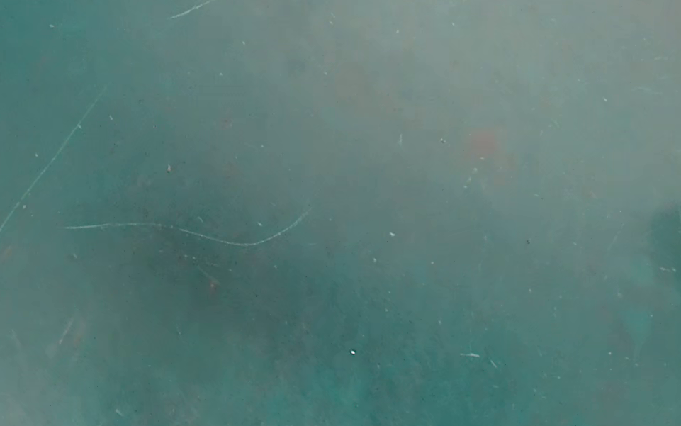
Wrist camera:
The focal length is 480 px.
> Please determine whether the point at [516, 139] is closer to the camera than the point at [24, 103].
No.
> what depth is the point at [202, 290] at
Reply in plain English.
Maybe 19.3 cm.
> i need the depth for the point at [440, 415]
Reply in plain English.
Close to 21.5 cm.
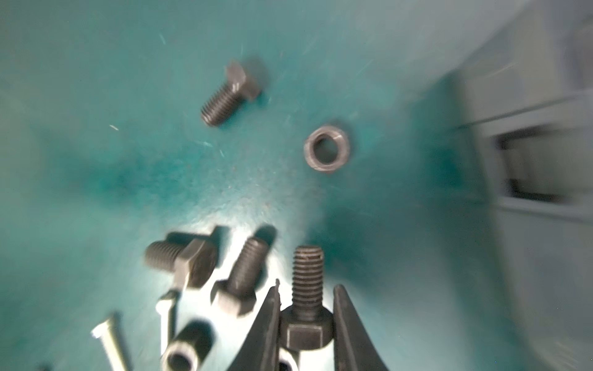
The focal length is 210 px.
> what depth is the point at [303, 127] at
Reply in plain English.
Maybe 11.5 cm.
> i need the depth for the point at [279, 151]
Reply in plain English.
Close to 11.6 cm.
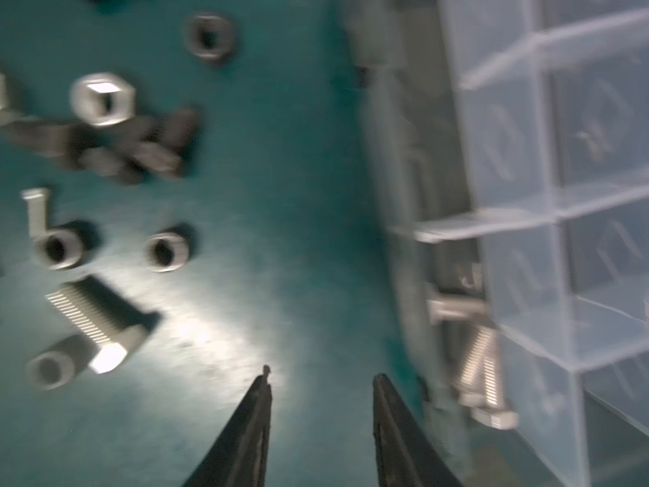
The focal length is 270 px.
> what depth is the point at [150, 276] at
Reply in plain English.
Maybe 16.0 cm.
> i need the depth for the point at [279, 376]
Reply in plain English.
Close to 17.9 cm.
